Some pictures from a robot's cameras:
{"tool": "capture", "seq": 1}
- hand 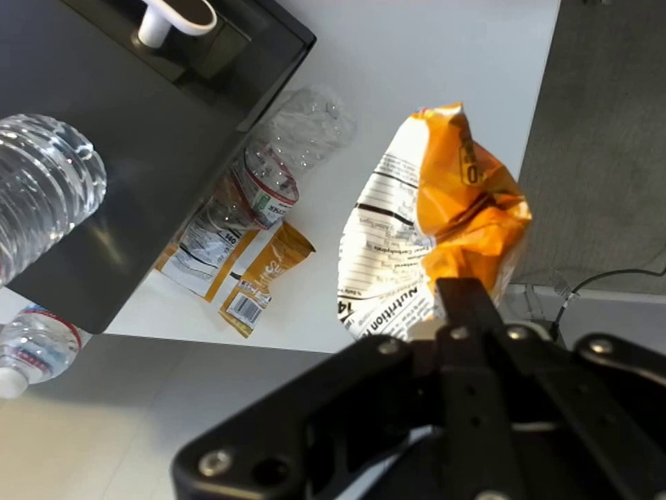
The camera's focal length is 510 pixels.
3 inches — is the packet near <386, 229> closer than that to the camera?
no

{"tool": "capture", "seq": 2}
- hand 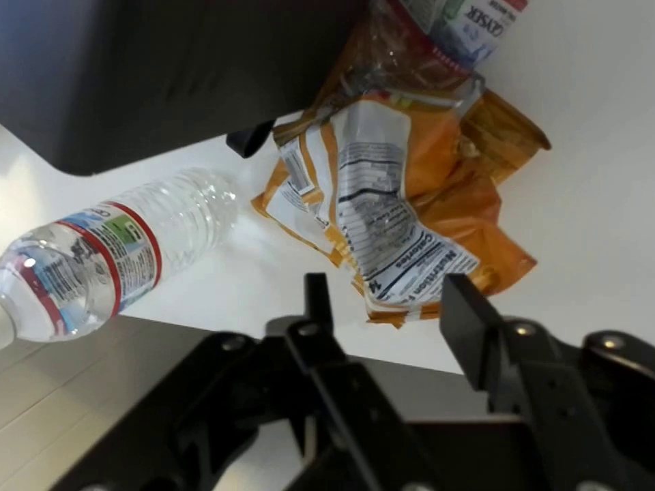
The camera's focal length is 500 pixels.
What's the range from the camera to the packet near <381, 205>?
9.1 inches

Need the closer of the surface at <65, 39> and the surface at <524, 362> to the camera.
the surface at <524, 362>

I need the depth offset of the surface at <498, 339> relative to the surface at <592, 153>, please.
-5.6 inches

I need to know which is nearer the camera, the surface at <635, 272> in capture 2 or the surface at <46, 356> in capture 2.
the surface at <635, 272> in capture 2

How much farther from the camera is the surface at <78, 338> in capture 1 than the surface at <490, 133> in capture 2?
8.6 inches

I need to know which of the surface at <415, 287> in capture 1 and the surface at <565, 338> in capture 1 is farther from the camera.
the surface at <565, 338> in capture 1

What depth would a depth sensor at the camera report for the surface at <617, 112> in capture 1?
47.0 inches

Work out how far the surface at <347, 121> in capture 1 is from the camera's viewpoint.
18.1 inches

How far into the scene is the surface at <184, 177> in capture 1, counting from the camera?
12.1 inches

